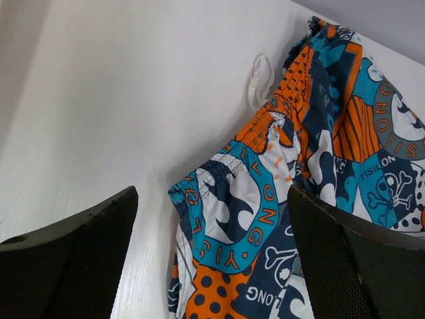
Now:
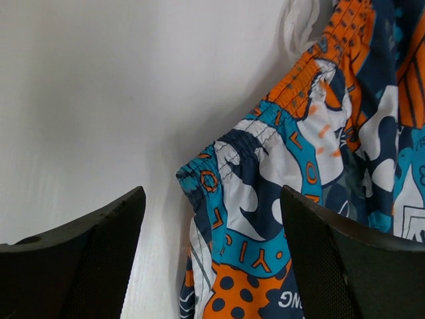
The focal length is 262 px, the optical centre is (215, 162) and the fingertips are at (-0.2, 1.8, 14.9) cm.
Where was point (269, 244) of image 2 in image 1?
[237, 246]
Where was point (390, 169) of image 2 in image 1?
[331, 191]
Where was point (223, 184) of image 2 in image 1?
[202, 199]
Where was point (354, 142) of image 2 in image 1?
[307, 171]
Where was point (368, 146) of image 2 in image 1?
[314, 174]
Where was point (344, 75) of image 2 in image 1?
[292, 122]
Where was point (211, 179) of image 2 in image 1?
[193, 195]
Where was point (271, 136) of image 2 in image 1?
[238, 165]
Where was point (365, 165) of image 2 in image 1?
[315, 189]
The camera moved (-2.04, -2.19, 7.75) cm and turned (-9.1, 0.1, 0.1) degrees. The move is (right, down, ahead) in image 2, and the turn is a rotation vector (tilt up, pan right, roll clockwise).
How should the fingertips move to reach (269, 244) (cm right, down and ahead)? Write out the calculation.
In image 1: (237, 246)
Lens distortion: small
With the camera's turn undone = (237, 246) rotated by (9.1, -0.1, -0.1) degrees = (236, 202)
Disparity in y = 202 - 244 = -42 px
Pixels from centre = 202 - 162 = 40 px
Depth = (focal length * move down - pixels from centre * move ahead) / disparity = (262 * (-2.19) - 40 * 7.75) / (-42) = (-573.78 - 310) / (-42) = -883.78 / (-42) = 21.0 cm
Right of the camera = (x - centre x) * depth / focal length = (269 - 215) * 21.0 / 262 = 4.3 cm
Down from the camera = (y - centre y) * depth / focal length = (244 - 162) * 21.0 / 262 = 6.6 cm
Offset = (right, down, depth) - fingertips = (4.3, 6.6, 21.0) - (-0.2, 1.8, 14.9) = (4.5, 4.8, 6.1) cm
If I closed now, would that point be between the fingertips? no
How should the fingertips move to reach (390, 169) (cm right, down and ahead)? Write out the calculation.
In image 1: (331, 191)
Lens distortion: small
With the camera's turn undone = (331, 191) rotated by (9.1, -0.1, -0.1) degrees = (330, 149)
Disparity in x = 330 - 390 = -60 px
Pixels from centre = 330 - 215 = 115 px
Depth = (focal length * move right - pixels from centre * move ahead) / disparity = (262 * (-2.04) - 115 * 7.75) / (-60) = (-534.48 - 891.25) / (-60) = -1425.73 / (-60) = 23.8 cm
Right of the camera: about 16.1 cm
Down from the camera: about 0.6 cm
Offset = (right, down, depth) - fingertips = (16.1, 0.6, 23.8) - (-0.2, 1.8, 14.9) = (16.3, -1.2, 8.9) cm
If I closed now, would that point be between the fingertips? no
